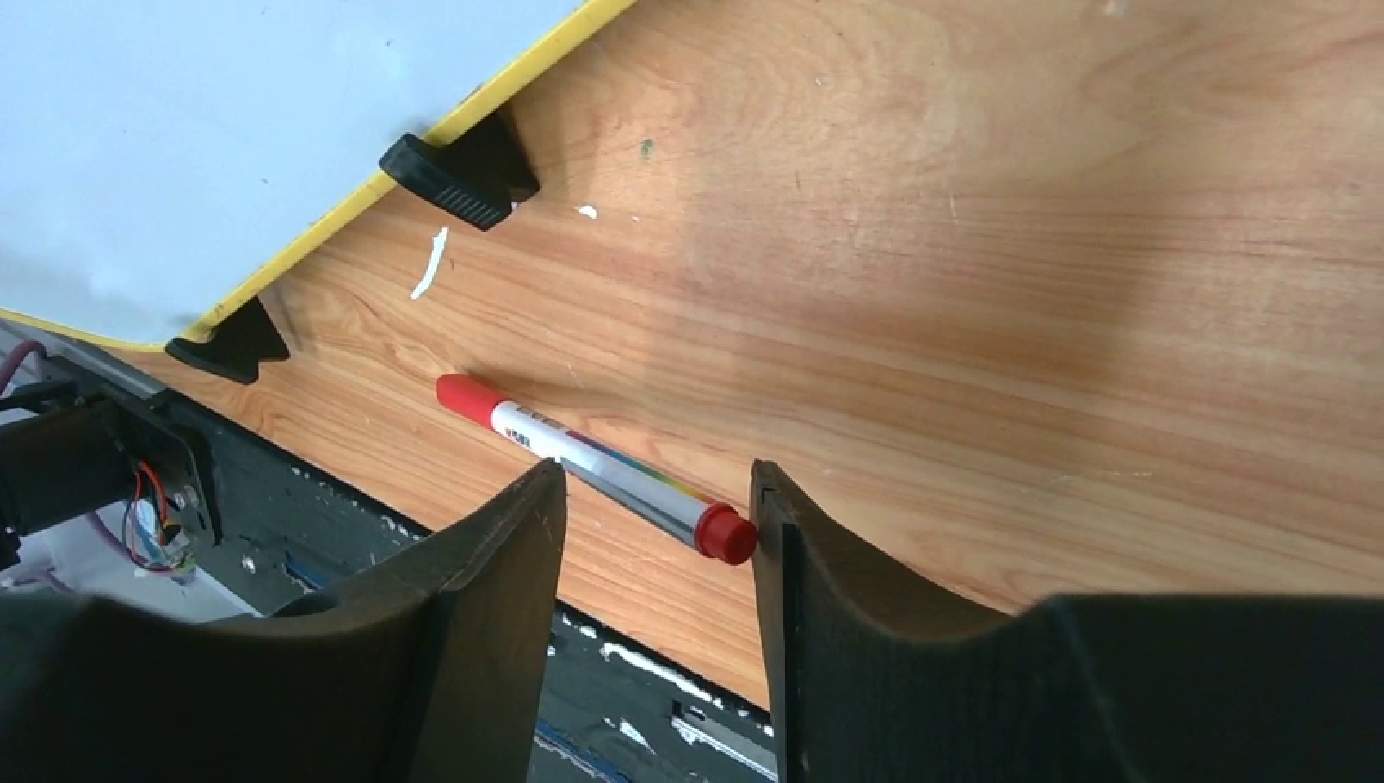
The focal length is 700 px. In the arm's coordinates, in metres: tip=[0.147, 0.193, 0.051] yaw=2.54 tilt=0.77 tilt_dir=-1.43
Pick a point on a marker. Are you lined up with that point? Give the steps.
Marker: at (647, 488)
Spot straight below the gripper: (657, 479)
Error right in the image ≈ 0.000 m
Error up in the image ≈ -0.001 m
Image right, in the arm's axes = (cos(yaw), sin(yaw)) = (cos(2.54), sin(2.54)) = (-0.824, 0.566)
Image up, in the arm's axes = (-sin(yaw), cos(yaw)) = (-0.566, -0.824)
Move = error right * image right + error up * image up = 0.000 * (-0.824, 0.566) + (-0.001) * (-0.566, -0.824) = (0.001, 0.001) m
Goal = tip + move = (0.147, 0.193) + (0.001, 0.001) = (0.148, 0.194) m
Length of the move = sqrt(0.001^2 + 0.001^2) = 0.001 m
Lined up (within 0.02 m)? 0.001 < 0.02, so yes
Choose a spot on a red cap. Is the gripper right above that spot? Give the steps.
Red cap: at (728, 537)
Spot straight below the gripper: (657, 479)
Error right in the image ≈ 0.022 m
Error up in the image ≈ -0.003 m
Image right, in the arm's axes = (cos(yaw), sin(yaw)) = (cos(2.54), sin(2.54)) = (-0.824, 0.566)
Image up, in the arm's axes = (-sin(yaw), cos(yaw)) = (-0.566, -0.824)
Move = error right * image right + error up * image up = 0.022 * (-0.824, 0.566) + (-0.003) * (-0.566, -0.824) = (-0.016, 0.015) m
Goal = tip + move = (0.147, 0.193) + (-0.016, 0.015) = (0.131, 0.208) m
Length of the move = sqrt((-0.016)^2 + 0.015^2) = 0.022 m
Lined up (within 0.02 m)? 0.022 >= 0.02, so no
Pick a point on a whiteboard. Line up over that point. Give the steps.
Whiteboard: at (204, 118)
Spot straight below the gripper: (657, 479)
Error right in the image ≈ -0.112 m
Error up in the image ≈ 0.073 m
Image right, in the arm's axes = (cos(yaw), sin(yaw)) = (cos(2.54), sin(2.54)) = (-0.824, 0.566)
Image up, in the arm's axes = (-sin(yaw), cos(yaw)) = (-0.566, -0.824)
Move = error right * image right + error up * image up = -0.112 * (-0.824, 0.566) + 0.073 * (-0.566, -0.824) = (0.051, -0.124) m
Goal = tip + move = (0.147, 0.193) + (0.051, -0.124) = (0.198, 0.069) m
Length of the move = sqrt(0.051^2 + (-0.124)^2) = 0.134 m
Lined up to begin with (within 0.02 m)? 0.134 >= 0.02, so no
